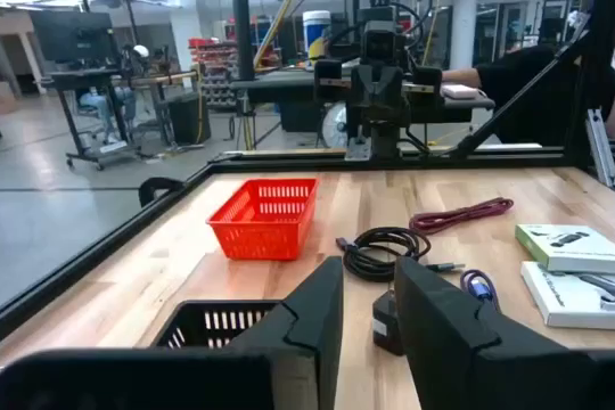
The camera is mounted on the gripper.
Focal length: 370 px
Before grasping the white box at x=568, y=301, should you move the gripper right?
yes
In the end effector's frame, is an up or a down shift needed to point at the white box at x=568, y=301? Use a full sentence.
In gripper coordinates, the vertical direction toward the white box at x=568, y=301 is down.
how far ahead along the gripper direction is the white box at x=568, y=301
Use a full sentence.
Measured along the approach axis, the fingertips are short of the white box at x=568, y=301 by 6.6 in.
